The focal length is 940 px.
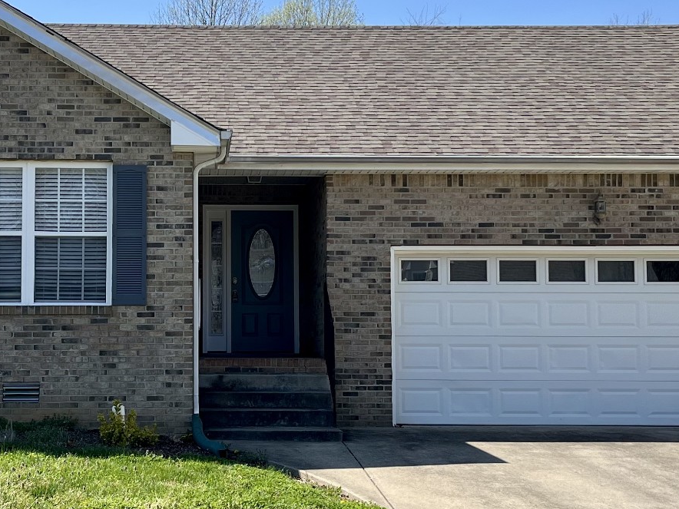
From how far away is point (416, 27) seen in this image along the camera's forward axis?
16276 millimetres

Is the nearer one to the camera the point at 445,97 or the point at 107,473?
the point at 107,473

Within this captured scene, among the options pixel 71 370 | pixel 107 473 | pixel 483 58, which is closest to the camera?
pixel 107 473

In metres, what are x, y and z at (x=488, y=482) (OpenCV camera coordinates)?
(1.30, 2.02, 8.54)

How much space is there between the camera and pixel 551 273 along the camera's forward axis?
41.4 feet

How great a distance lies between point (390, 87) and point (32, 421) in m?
7.24

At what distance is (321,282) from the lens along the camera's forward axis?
40.7ft

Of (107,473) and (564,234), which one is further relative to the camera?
(564,234)

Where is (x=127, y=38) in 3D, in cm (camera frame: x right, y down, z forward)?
(-354, -361, 1539)

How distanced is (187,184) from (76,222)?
1330mm

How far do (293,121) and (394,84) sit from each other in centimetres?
217

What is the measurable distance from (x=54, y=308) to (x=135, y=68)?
5348mm

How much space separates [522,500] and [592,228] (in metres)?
5.46

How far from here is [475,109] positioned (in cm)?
1345

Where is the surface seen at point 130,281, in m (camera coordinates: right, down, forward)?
(-2.32, 0.30, 10.23)

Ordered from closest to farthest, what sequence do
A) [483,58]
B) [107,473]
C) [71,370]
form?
[107,473] < [71,370] < [483,58]

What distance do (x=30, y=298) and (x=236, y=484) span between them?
13.1 feet

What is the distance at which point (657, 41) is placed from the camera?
16467mm

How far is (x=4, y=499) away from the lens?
6.33 metres

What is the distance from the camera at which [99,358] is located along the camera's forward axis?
33.2 ft

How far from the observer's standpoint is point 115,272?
10244 mm

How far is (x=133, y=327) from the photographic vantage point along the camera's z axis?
1022cm
